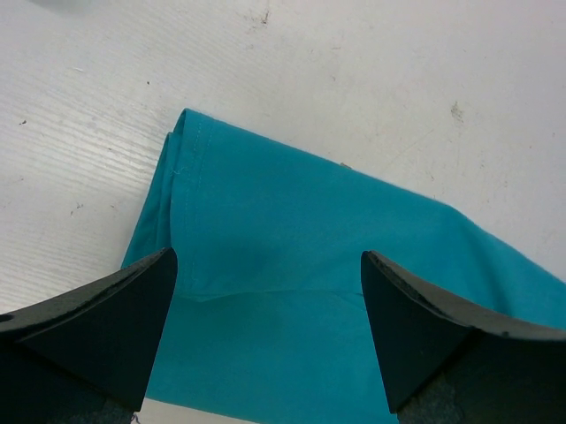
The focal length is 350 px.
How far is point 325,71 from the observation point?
268 mm

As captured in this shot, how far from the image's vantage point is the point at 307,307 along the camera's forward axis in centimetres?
25.6

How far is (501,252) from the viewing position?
324 mm

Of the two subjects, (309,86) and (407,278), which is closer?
(407,278)

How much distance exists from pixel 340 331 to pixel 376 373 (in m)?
0.05

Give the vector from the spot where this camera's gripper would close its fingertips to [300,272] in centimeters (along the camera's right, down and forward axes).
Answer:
(1.9, 2.3, 10.1)

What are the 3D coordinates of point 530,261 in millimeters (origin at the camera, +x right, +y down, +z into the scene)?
(255, 46, 353)

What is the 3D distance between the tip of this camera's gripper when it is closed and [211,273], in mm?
90

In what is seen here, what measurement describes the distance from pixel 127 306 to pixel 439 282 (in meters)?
0.27

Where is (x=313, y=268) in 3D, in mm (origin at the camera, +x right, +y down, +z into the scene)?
(24, 39, 254)

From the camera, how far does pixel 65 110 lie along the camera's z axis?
0.681ft

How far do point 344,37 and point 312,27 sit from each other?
0.092 ft

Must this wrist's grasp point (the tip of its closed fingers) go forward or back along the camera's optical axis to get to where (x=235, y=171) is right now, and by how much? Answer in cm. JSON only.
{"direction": "forward", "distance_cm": 8.0}

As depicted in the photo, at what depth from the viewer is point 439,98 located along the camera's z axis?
30.9 cm

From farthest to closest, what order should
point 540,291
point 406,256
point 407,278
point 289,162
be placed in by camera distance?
point 540,291 → point 406,256 → point 289,162 → point 407,278

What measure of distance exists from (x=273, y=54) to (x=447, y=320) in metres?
0.23

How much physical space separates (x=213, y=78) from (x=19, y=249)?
0.16m

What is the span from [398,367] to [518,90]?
35.9 cm

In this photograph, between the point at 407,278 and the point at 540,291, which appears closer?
the point at 407,278

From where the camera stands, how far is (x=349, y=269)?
26.5 cm

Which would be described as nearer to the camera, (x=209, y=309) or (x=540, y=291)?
(x=209, y=309)

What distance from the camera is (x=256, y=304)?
0.24 metres

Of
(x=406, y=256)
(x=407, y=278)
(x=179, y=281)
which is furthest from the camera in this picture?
(x=406, y=256)

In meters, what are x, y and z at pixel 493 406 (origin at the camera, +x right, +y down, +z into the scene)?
(0.037, 0.034, 0.061)

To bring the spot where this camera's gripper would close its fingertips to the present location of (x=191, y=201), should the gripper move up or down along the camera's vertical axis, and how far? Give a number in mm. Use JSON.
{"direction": "up", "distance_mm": 26}

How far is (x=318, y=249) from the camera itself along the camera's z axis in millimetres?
253

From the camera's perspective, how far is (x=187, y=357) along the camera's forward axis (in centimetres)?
22.6
